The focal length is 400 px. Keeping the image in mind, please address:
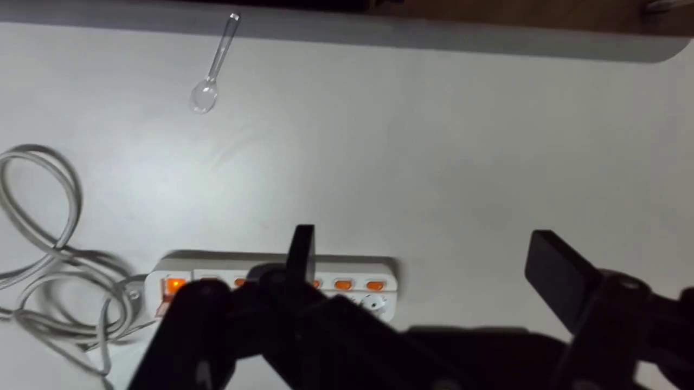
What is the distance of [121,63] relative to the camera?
0.44 meters

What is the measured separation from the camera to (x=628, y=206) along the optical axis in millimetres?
571

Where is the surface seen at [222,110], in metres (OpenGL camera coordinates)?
(-0.151, 0.103, -0.471)

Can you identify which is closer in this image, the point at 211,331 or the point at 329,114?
the point at 211,331

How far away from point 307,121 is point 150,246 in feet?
0.85

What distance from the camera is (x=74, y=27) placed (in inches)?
16.90

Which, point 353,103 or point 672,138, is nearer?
point 353,103

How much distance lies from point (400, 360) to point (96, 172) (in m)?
0.51

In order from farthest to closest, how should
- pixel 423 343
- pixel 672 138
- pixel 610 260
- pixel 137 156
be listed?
pixel 610 260 → pixel 672 138 → pixel 137 156 → pixel 423 343

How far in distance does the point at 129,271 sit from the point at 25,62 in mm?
266

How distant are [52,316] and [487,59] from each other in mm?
652

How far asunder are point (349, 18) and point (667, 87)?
1.407ft

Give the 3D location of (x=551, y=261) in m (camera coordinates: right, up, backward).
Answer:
(0.072, -0.023, -0.143)

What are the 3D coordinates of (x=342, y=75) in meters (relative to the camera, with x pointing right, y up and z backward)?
(-0.008, 0.145, -0.475)

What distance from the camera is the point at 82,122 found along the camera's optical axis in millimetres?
458

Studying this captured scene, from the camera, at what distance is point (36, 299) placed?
516 mm

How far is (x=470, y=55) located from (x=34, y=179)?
0.54m

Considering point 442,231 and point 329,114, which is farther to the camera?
point 442,231

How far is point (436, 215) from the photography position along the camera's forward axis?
1.779 feet

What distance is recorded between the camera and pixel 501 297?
1.948 feet

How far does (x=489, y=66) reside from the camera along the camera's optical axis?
491 mm

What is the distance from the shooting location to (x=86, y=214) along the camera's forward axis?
1.609ft

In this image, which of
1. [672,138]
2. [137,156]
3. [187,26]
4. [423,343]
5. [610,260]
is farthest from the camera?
[610,260]
